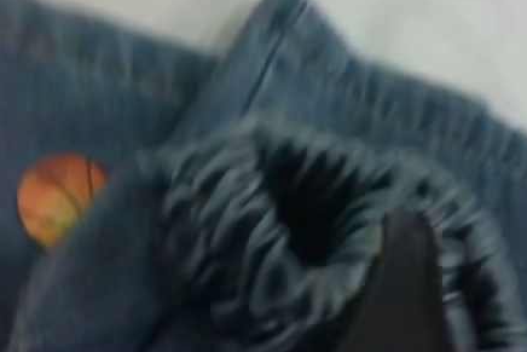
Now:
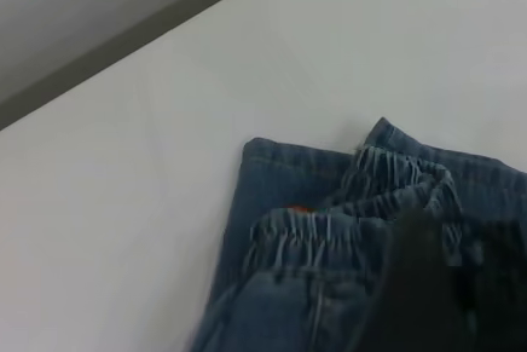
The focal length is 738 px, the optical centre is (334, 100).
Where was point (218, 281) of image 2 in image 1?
out of view
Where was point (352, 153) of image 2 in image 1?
[214, 46]
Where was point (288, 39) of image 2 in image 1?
out of view
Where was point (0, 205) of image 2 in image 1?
out of view
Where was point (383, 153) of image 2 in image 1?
[284, 61]
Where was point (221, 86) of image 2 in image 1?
out of view
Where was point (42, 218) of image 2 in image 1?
out of view
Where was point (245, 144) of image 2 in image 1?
out of view
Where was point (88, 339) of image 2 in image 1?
out of view
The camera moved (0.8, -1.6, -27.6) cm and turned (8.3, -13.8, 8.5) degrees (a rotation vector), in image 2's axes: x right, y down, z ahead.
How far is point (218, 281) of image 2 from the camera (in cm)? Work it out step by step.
Match in image 1: out of view, so can't triangulate
Depth ≈ 45.9 cm
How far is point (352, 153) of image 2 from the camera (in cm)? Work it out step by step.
Match in image 1: (214, 46)
Lens distortion: small
Corrected for the turn = (214, 46) rotated by (-8.3, 13.8, -8.5) degrees = (394, 158)
Disparity in x = 394 − 352 = 42 px
Pixels from centre = 394 − 334 = 60 px
Depth = (focal length × move right − pixels from centre × move ahead) ÷ disparity = (738 × 0.8 − 60 × (-27.6)) ÷ 42 = (590.4 − (-1656)) ÷ 42 = 2246.4 ÷ 42 = 53.5 cm
